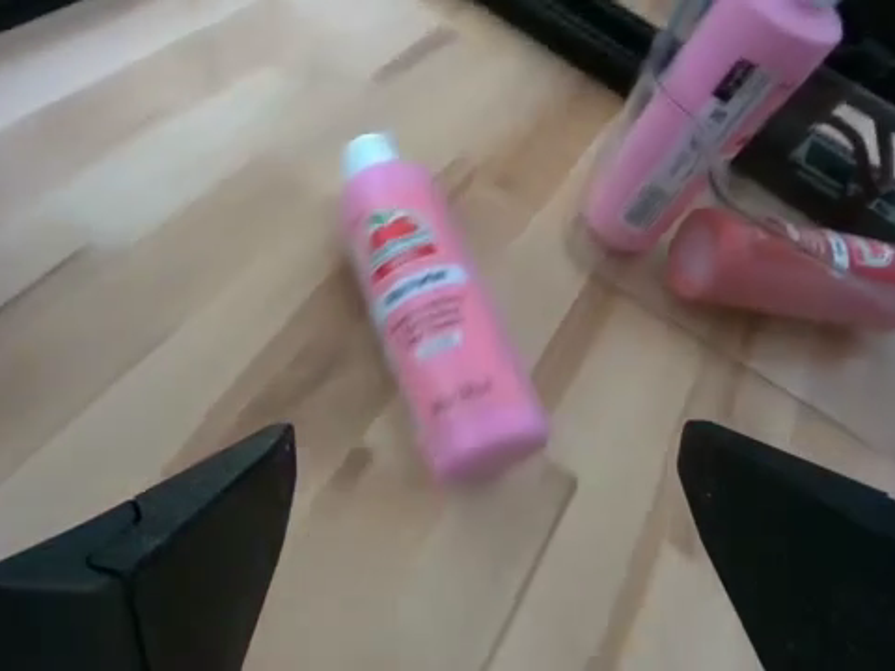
Prompt: how far do I still have to push forward to be even with the pink squeeze bottle located at (429, 319)
Options: 0.453 meters | 0.121 meters | 0.235 meters
Response: 0.121 meters

Prompt: Is the gripper more to the left than the red bottle located at (802, 271) is?
Options: Yes | No
Response: Yes

Prompt: Looking at the image, how far left or right of the fingertips is the pink squeeze bottle located at (429, 319) in meters?
Response: left 0.012 meters

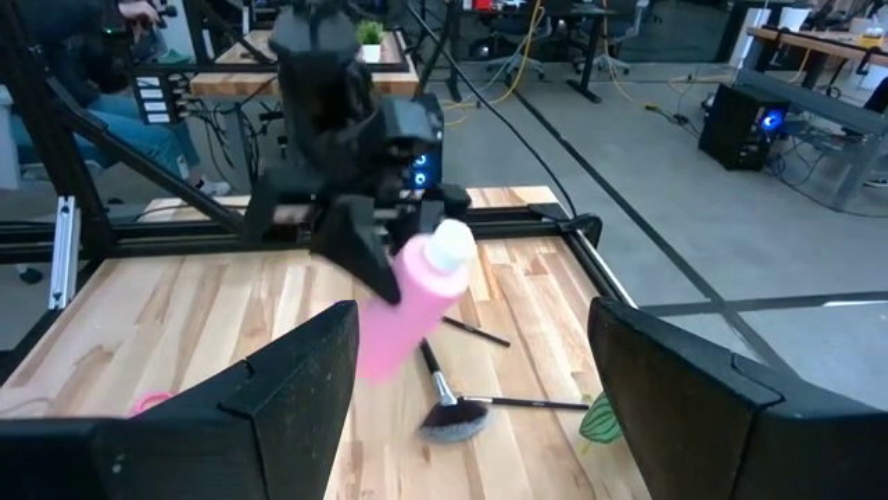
Prompt: how far do I still have to push forward to be even with the fan-tipped brush located at (451, 414)
Options: 0.141 meters | 0.100 meters | 0.278 meters | 0.198 meters
Response: 0.278 meters

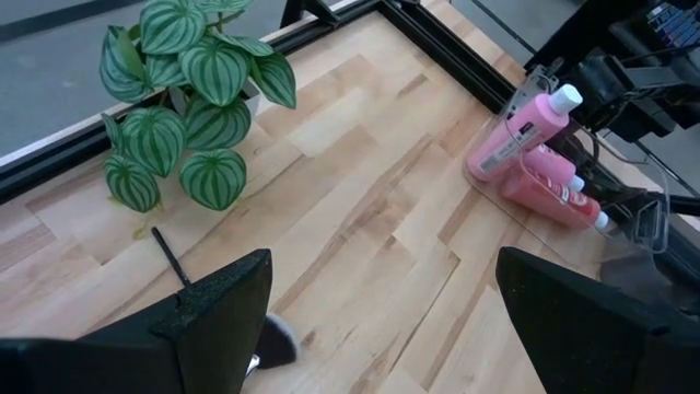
Prompt: how far do I still have to push forward to be even with the brush located at (170, 257)
Options: 0.277 meters | 0.192 meters | 0.400 meters | 0.577 meters
Response: 0.192 meters

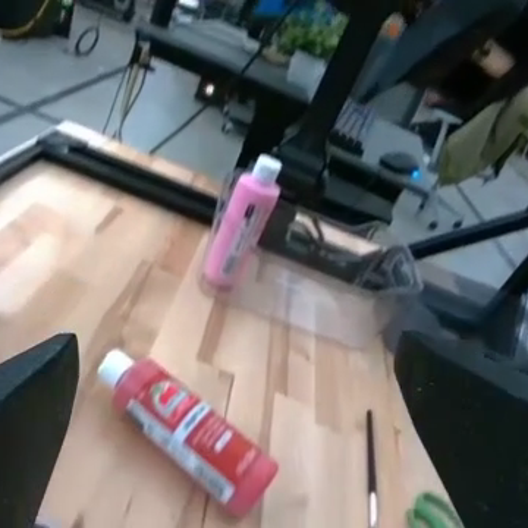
Prompt: how far do I still have to push forward to be even with the red bottle located at (191, 431)
Options: 0.284 meters | 0.194 meters | 0.133 meters | 0.091 meters
Response: 0.194 meters

